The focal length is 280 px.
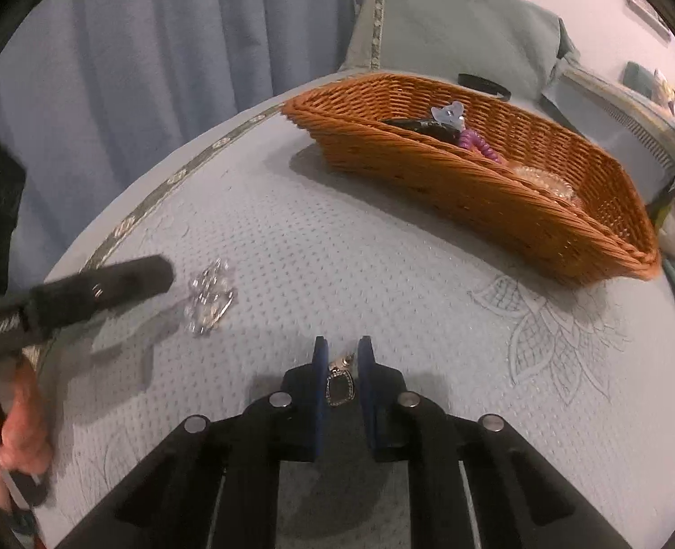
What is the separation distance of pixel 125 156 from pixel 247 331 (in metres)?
0.458

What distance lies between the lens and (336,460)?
94mm

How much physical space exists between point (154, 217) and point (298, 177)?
0.141m

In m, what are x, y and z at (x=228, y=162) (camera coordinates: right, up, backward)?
(-0.117, 0.120, -0.263)

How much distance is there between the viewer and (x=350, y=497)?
8.3cm

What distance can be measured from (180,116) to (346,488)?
630 millimetres

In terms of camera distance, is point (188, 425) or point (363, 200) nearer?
point (188, 425)

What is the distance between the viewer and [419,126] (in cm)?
16.2

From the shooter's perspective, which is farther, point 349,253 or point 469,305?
point 349,253

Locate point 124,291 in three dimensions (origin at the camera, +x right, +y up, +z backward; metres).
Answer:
(-0.095, -0.007, -0.096)

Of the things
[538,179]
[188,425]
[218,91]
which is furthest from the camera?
[218,91]

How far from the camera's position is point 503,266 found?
152 mm

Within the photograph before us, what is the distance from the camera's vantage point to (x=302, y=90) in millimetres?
519

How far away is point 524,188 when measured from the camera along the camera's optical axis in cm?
10.4

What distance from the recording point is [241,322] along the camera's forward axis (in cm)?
13.7

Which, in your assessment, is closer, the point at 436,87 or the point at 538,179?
the point at 538,179

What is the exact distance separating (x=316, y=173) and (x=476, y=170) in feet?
0.470

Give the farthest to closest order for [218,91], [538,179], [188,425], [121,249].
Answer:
[218,91] > [121,249] > [538,179] > [188,425]

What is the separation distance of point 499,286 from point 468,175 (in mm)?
68

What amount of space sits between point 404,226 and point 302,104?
128mm

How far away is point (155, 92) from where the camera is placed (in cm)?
32.6

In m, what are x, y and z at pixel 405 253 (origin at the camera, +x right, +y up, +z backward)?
(0.040, 0.013, -0.162)

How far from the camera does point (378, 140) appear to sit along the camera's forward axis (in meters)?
0.143
